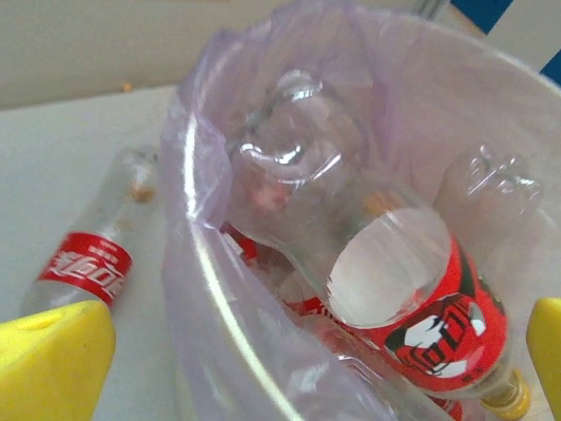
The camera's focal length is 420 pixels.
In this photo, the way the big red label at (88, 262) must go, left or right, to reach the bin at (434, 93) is right.
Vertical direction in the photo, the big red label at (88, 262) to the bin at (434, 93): up.
